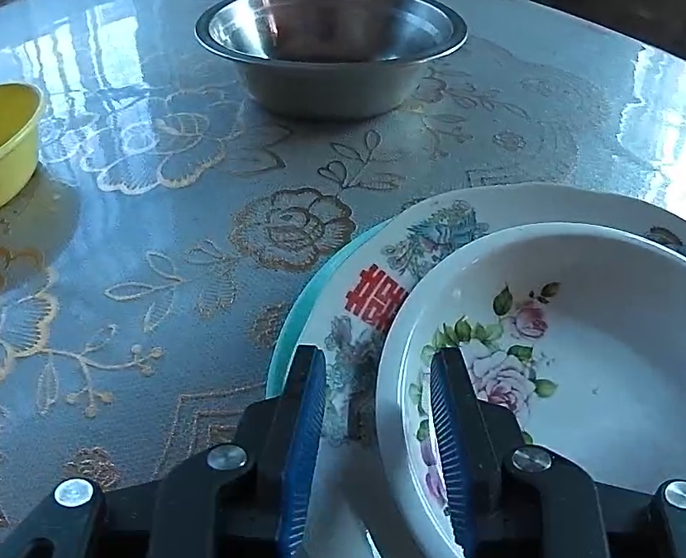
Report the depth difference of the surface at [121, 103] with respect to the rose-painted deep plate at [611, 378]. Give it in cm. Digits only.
15.3
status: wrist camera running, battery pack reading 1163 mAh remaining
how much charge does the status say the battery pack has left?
the battery pack has 1163 mAh remaining.
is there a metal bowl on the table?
yes, there's a shiny metal bowl toward the back of the table.
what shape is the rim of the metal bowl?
round
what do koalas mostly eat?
koalas mostly eat eucalyptus leaves.
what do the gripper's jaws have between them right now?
the rim of a white floral dish
